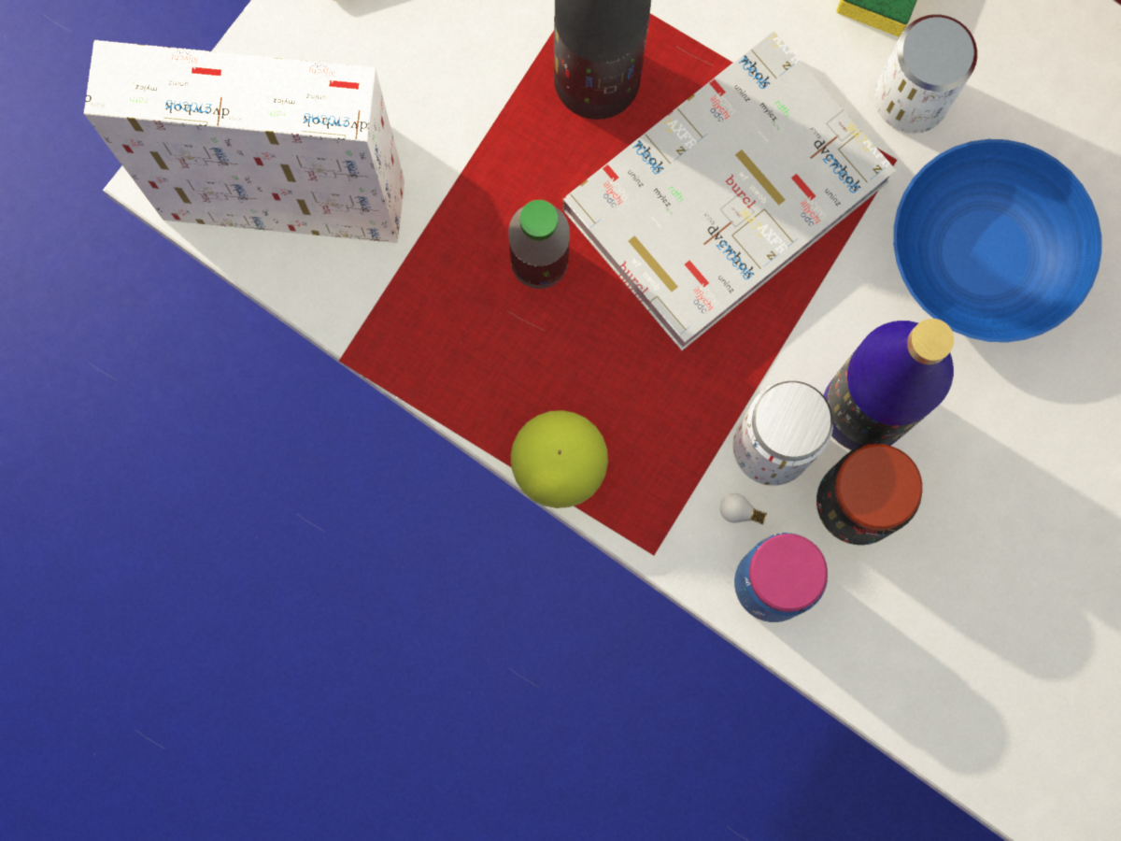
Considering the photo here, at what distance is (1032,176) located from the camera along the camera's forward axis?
1.712 metres

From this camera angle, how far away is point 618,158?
170.1 cm

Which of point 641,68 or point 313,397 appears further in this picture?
point 313,397

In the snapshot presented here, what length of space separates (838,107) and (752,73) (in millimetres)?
79

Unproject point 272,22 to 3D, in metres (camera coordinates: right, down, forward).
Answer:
(-0.253, -0.349, 1.757)

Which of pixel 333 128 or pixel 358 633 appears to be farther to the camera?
pixel 358 633

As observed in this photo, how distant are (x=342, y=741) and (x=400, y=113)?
3.208 feet

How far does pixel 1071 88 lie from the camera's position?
175.2 cm

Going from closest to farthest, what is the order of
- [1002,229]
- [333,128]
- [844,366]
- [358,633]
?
[333,128]
[844,366]
[1002,229]
[358,633]

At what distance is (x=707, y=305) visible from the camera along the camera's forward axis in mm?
1682

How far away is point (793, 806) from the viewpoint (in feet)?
8.020

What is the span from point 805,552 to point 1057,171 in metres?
0.409

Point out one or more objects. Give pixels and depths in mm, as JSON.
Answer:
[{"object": "book", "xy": [728, 190], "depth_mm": 1698}, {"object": "bottle", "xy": [891, 382], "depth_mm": 1486}]

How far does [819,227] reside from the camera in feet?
5.555

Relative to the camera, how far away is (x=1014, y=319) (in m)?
1.701

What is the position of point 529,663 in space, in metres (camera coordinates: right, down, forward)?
(-0.039, 0.301, 2.470)

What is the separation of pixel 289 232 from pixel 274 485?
32.44 inches

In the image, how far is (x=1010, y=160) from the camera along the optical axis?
1708 millimetres
